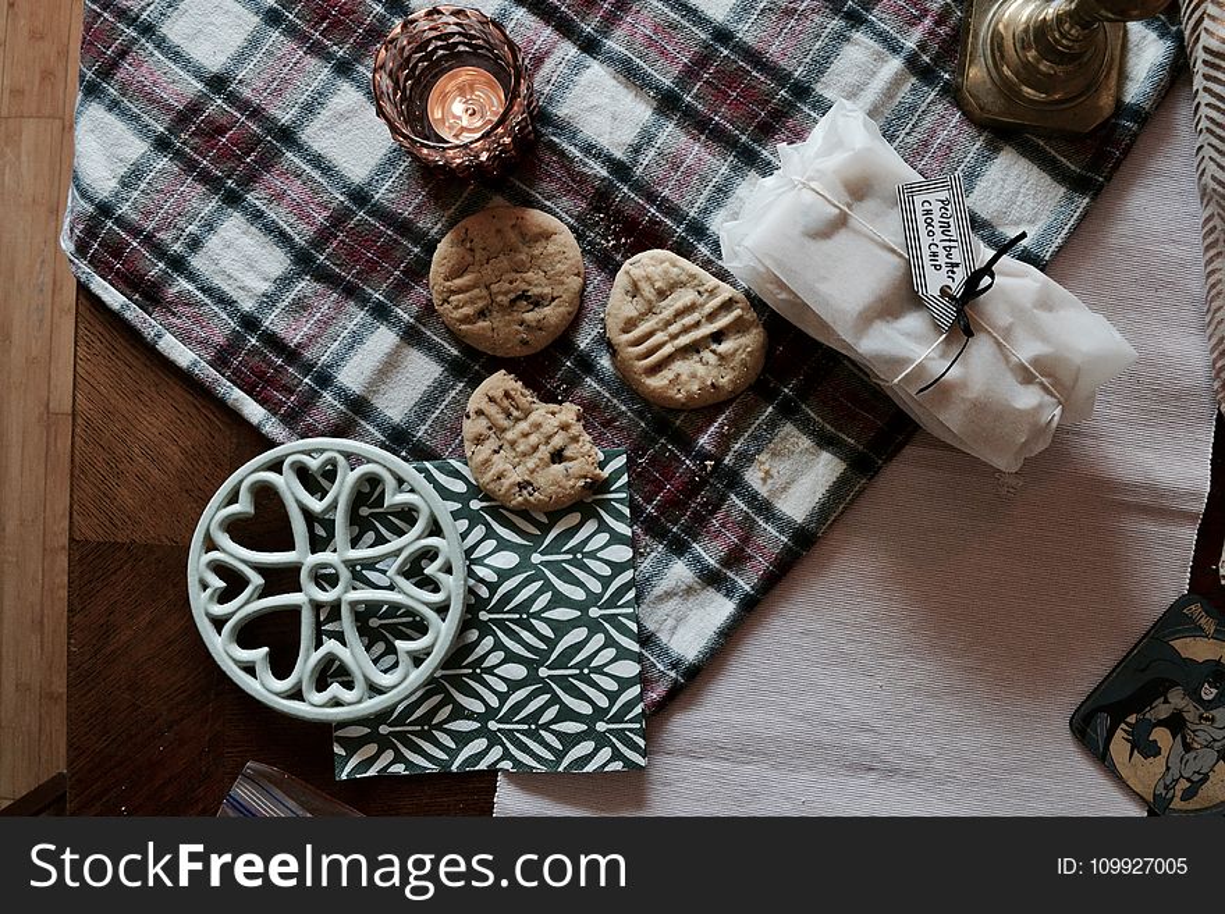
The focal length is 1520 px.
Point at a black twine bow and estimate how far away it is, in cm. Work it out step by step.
Pixel: (968, 297)
Edges: (920, 395), (1021, 233)
Span in pixels = sqrt((1021 - 920)^2 + (395 - 233)^2) = 191 px
Actual span: about 9.2 cm
Depth = focal length * actual span / span in pixels = 1520 * 9.2 / 191 = 73.2 cm
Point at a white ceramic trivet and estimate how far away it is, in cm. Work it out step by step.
Pixel: (344, 541)
Edges: (294, 444), (372, 711)
Span in pixels = sqrt((372 - 294)^2 + (711 - 444)^2) = 278 px
Actual span: about 14.1 cm
Depth = focal length * actual span / span in pixels = 1520 * 14.1 / 278 = 77.1 cm
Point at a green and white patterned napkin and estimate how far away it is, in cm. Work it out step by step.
Pixel: (524, 646)
Edges: (457, 768), (624, 454)
Span in pixels = sqrt((624 - 457)^2 + (768 - 454)^2) = 356 px
Actual span: about 18.3 cm
Depth = focal length * actual span / span in pixels = 1520 * 18.3 / 356 = 78.1 cm
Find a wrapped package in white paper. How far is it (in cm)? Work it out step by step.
Pixel: (880, 308)
Edges: (760, 182), (1080, 419)
Span in pixels = sqrt((1080 - 760)^2 + (419 - 182)^2) = 398 px
Actual span: about 19.4 cm
Depth = focal length * actual span / span in pixels = 1520 * 19.4 / 398 = 74.1 cm
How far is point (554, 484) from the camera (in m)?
0.772
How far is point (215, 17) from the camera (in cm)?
80.0
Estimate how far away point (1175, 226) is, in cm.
79.3
